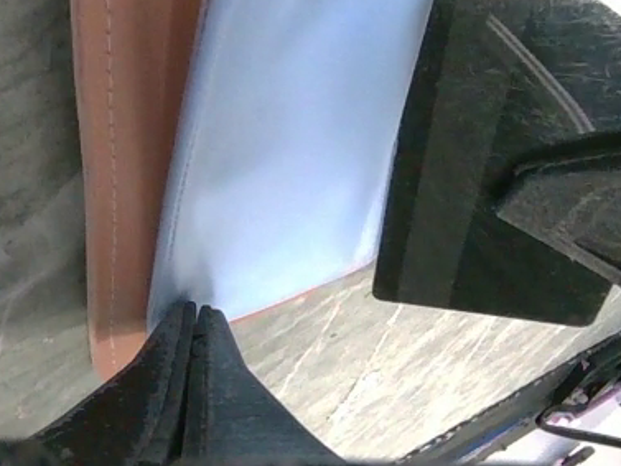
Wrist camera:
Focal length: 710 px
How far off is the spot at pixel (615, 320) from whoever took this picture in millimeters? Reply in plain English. I'd estimate 491mm.
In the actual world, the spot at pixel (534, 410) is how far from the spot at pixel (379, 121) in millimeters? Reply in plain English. The distance is about 453mm.
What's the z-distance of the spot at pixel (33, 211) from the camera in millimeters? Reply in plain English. Approximately 108mm.
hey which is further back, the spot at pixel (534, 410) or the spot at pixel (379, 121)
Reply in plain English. The spot at pixel (534, 410) is the more distant one.
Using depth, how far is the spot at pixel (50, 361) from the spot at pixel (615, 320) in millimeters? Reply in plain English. About 434mm apart.
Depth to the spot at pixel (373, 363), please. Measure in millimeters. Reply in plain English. Depth: 259mm.
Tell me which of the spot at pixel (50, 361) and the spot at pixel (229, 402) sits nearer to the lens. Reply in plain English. The closer one is the spot at pixel (229, 402).
